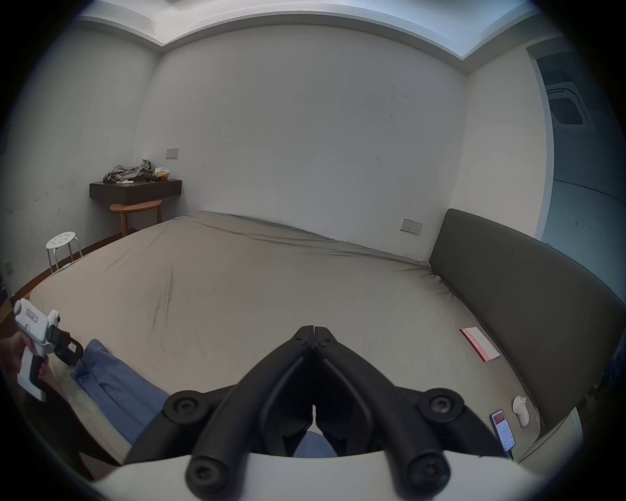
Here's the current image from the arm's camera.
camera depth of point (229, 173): 1306 millimetres.
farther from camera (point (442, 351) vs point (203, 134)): Point (203, 134).
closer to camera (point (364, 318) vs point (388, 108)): Point (364, 318).
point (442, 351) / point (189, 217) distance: 1663 millimetres.
